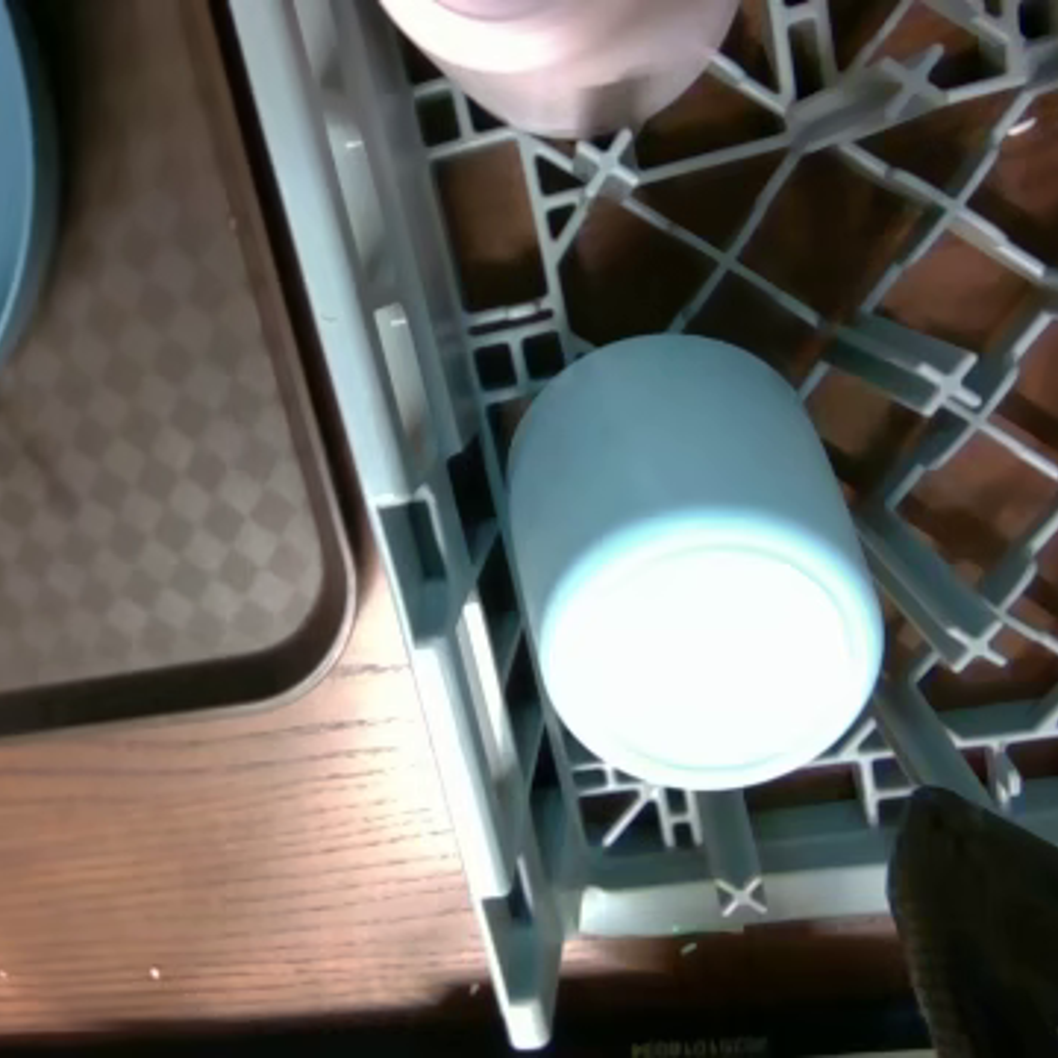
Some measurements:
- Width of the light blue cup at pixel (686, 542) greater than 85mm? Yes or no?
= No.
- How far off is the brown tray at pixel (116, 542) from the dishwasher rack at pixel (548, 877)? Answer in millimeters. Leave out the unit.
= 172
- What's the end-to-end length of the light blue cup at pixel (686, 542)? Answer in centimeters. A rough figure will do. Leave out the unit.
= 11
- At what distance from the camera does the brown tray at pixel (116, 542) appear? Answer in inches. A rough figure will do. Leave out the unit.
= 12
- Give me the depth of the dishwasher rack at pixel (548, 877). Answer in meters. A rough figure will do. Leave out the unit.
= 0.26
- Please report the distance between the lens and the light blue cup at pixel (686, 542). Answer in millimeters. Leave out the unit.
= 175
